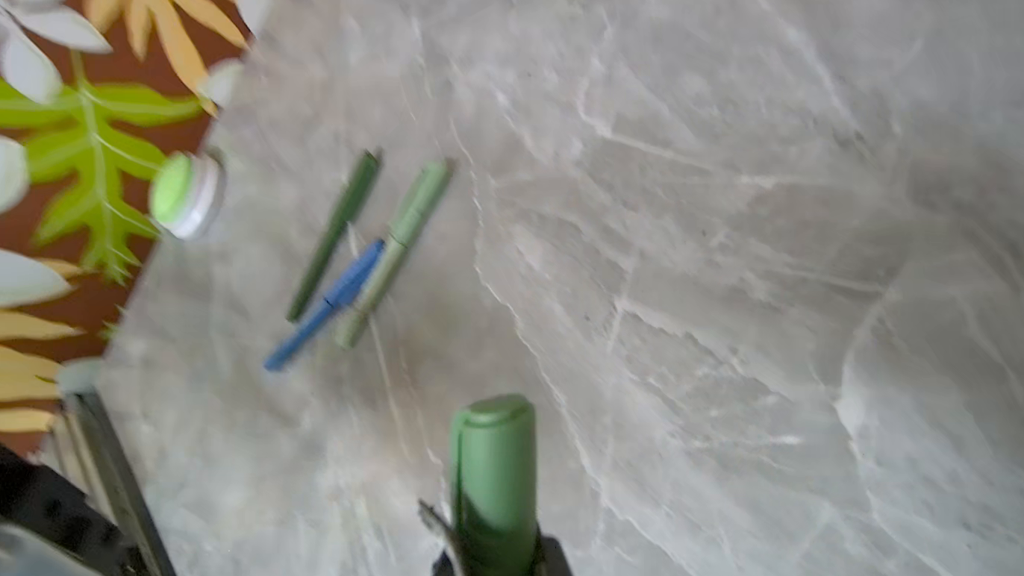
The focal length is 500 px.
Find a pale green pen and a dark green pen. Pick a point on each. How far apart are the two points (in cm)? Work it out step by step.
Pale green pen: pixel (428, 186), depth ≈ 33.8 cm
Dark green pen: pixel (363, 177), depth ≈ 38.7 cm
Difference in the image plane ≈ 5.8 cm
Depth difference = 38.7 - 33.8 = 4.9 cm
Straight-line distance = √(difference in the image plane² + depth difference²) = √(5.8² + 4.9²) = 7.6 cm
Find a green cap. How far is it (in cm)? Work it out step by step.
Location: (174, 177)
Edge pixels: (159, 222), (180, 152)
Apparent span = √((180 - 159)² + (222 - 152)²) = 73 px
Real span ≈ 7.2 cm
Distance = focal length · real span / apparent span = 500 · 7.2 / 73 = 49.3 cm
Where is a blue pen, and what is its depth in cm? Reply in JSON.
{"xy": [342, 292], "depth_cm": 36.4}
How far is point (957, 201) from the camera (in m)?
0.188
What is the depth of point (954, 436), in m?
0.172
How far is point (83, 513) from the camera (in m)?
0.195
